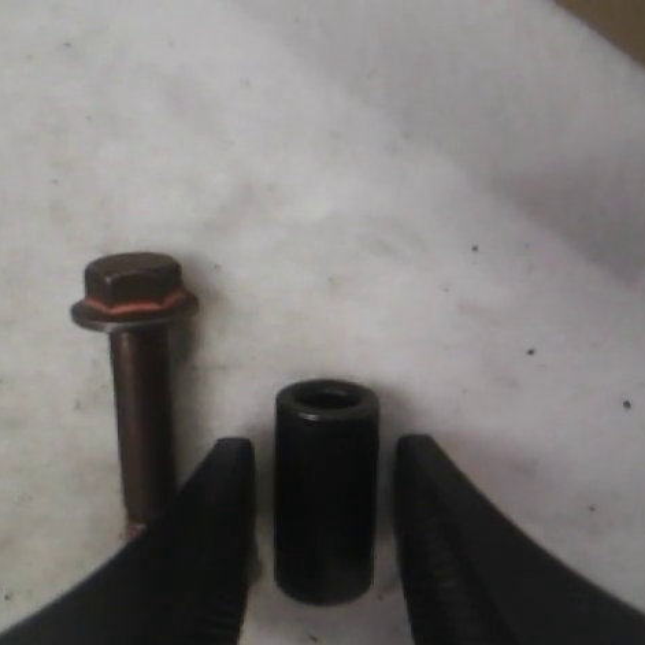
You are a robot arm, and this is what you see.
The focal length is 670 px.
**Question:** How far away does the black sleeve sit from the point where this was shot? Round it.
**Answer:** About 11cm.

**Question:** What's your best estimate of how long the black sleeve is? Round it.
**Answer:** It's about 4cm long.

**Question:** Not the length, the width: how wide is the black sleeve? Round it.
**Answer:** Probably around 2cm.

